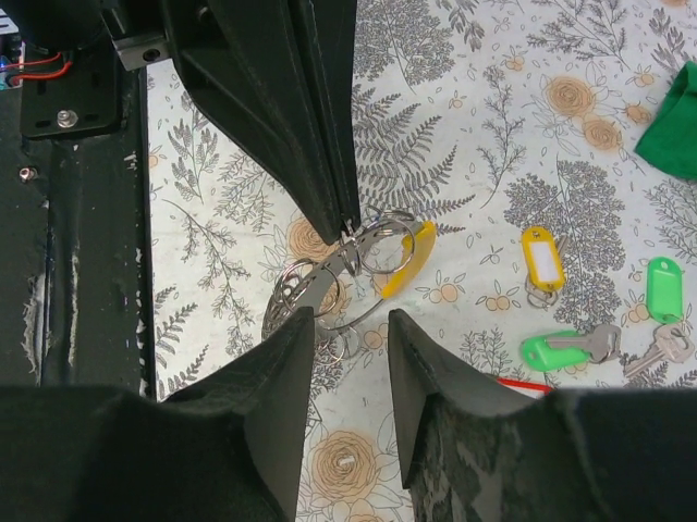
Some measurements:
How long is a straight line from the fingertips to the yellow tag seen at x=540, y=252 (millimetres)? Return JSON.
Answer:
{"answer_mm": 195}
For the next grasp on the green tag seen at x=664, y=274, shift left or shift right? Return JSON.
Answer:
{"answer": "right"}
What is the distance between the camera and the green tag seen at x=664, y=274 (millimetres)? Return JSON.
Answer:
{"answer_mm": 290}
